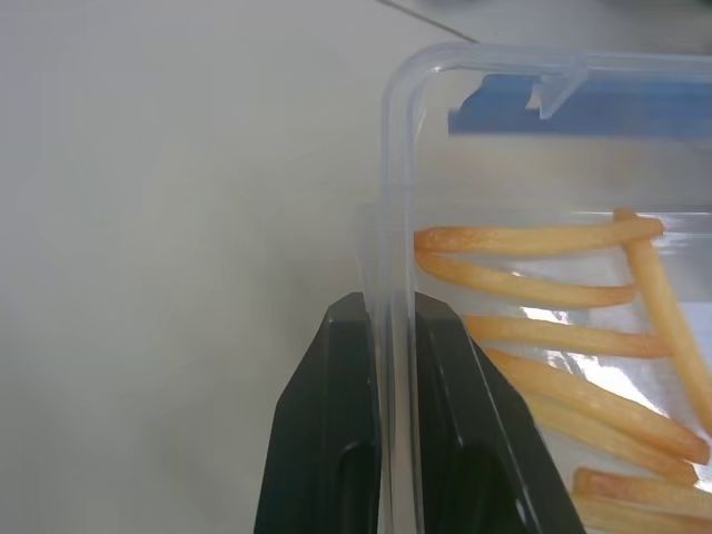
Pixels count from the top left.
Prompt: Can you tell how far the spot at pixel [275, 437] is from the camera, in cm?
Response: It's roughly 6 centimetres from the lens.

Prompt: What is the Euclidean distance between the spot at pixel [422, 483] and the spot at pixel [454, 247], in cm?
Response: Best guess: 7 centimetres.

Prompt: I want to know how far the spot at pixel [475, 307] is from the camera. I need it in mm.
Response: The camera is 128 millimetres from the spot at pixel [475, 307].

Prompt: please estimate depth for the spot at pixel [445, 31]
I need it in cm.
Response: 26 centimetres from the camera.

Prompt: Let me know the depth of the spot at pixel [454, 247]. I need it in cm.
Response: Close to 13 centimetres.

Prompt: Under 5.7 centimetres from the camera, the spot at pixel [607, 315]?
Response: No

